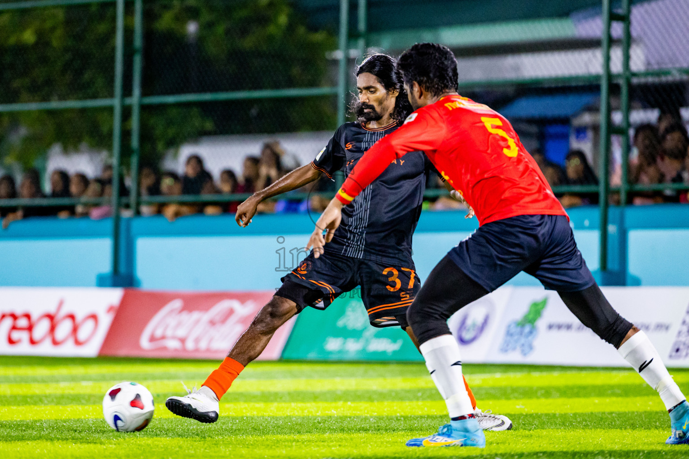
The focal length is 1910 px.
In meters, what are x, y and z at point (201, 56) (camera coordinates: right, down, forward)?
(-2.52, -3.04, 33.56)

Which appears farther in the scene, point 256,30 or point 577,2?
point 256,30

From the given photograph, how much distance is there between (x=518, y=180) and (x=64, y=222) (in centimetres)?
1986

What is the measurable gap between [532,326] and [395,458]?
1187 cm

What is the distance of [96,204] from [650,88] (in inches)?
359

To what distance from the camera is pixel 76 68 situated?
3328 centimetres

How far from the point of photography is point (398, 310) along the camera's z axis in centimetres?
1123

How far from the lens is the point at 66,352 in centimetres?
2314

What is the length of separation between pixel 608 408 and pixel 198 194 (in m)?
14.6

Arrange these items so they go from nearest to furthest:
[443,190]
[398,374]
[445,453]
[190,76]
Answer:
1. [445,453]
2. [398,374]
3. [443,190]
4. [190,76]

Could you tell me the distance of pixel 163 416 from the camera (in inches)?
483

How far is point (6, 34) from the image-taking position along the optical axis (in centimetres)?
3412

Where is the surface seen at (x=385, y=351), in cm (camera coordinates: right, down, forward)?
(47, 138, 2161)

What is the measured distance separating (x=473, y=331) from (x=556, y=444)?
11224 millimetres

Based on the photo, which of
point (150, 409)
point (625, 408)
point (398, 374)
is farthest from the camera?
point (398, 374)

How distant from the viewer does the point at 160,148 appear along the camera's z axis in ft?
110

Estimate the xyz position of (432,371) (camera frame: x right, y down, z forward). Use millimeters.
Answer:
(418, 679, 9109)

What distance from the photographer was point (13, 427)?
10.9 m

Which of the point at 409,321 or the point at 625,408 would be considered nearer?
the point at 409,321

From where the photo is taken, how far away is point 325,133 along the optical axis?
1294 inches

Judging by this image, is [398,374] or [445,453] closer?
[445,453]

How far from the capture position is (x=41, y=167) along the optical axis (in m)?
34.6

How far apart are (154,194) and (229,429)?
1695 centimetres
